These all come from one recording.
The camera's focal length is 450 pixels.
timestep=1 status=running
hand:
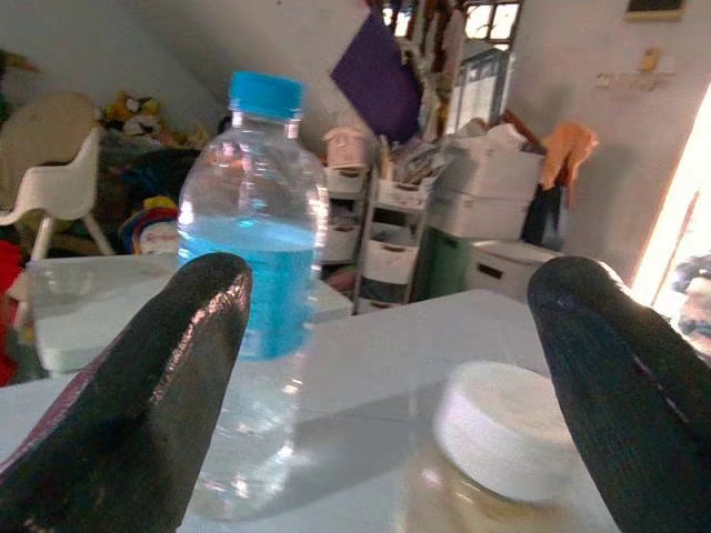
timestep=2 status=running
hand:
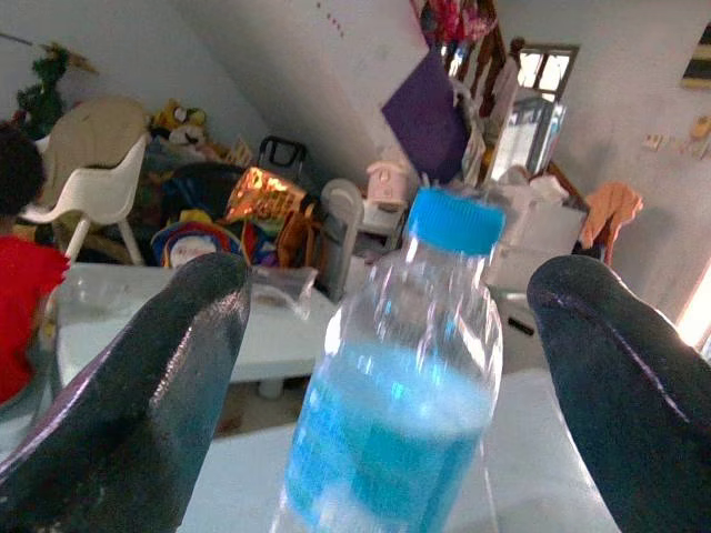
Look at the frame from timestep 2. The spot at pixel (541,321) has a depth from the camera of 9.6 centimeters.
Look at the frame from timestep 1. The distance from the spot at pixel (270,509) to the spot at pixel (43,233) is 135.0 centimeters.
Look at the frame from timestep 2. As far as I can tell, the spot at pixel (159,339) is 6.6 centimeters from the camera.
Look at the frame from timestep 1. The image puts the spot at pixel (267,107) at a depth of 17.9 centimeters.
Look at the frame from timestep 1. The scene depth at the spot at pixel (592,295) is 7.9 centimeters.
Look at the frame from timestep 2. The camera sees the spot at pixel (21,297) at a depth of 80.6 centimeters.
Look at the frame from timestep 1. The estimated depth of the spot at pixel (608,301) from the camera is 7.7 centimeters.
